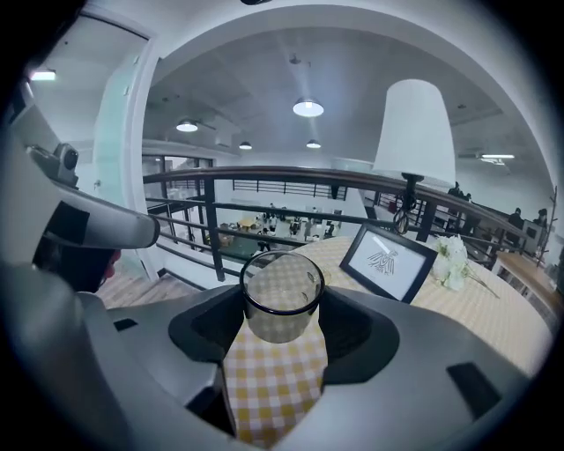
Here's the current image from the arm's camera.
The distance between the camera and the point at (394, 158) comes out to 15.4 cm.
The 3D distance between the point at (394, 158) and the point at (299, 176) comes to 46.7 cm.
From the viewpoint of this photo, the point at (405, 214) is 19.0 cm away.
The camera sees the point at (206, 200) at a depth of 78.6 cm.
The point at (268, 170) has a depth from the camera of 62.5 cm.
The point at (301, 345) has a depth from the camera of 12.0 cm.
